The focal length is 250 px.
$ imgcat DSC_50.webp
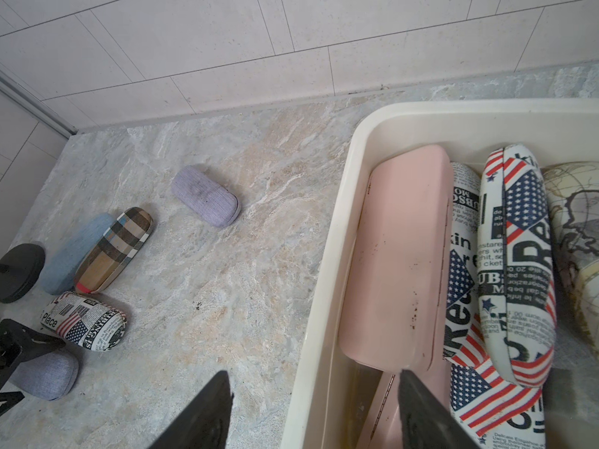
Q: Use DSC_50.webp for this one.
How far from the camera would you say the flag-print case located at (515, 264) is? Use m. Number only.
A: 0.148
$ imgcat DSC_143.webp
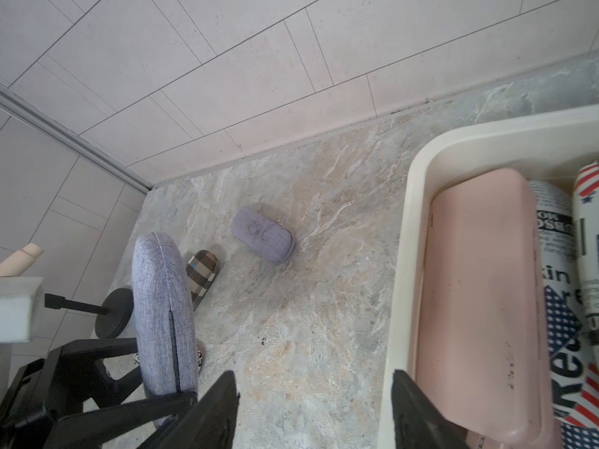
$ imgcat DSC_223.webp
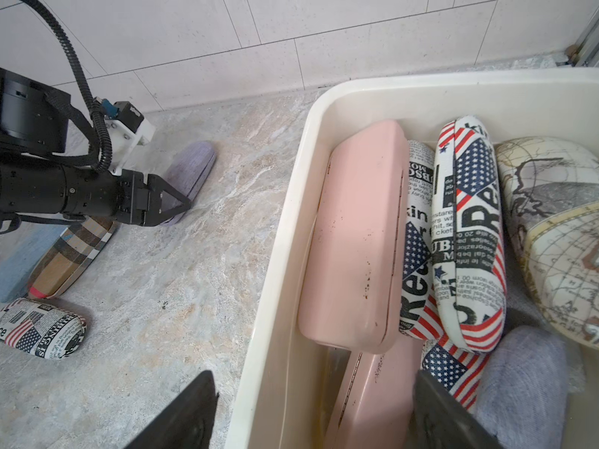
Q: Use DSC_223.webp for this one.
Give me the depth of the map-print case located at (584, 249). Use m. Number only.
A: 0.129
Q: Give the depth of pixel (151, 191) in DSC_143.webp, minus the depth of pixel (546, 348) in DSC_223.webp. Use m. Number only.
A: 0.668
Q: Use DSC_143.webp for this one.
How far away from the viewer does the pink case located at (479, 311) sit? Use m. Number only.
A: 0.153
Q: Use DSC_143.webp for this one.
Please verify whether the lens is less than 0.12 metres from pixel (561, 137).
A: no
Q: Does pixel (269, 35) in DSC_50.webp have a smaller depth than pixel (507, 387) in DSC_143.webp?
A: no
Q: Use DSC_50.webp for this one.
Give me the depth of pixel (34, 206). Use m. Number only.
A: 0.640
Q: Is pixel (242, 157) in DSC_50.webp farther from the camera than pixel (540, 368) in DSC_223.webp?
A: yes
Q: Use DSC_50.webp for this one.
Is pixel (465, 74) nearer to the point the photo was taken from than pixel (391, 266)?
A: no
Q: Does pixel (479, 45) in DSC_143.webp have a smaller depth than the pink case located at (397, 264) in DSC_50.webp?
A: no
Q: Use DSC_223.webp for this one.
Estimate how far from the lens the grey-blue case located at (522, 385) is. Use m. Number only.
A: 0.123
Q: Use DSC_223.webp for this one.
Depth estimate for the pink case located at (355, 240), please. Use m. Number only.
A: 0.170
